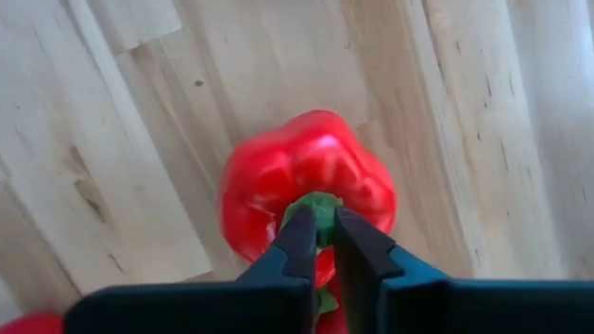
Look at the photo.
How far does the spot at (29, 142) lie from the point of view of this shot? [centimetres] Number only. 18.4
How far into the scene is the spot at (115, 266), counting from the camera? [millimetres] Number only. 201
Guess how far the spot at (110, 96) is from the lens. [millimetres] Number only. 180
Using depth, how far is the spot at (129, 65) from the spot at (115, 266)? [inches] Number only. 5.0
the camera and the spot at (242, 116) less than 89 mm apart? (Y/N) N
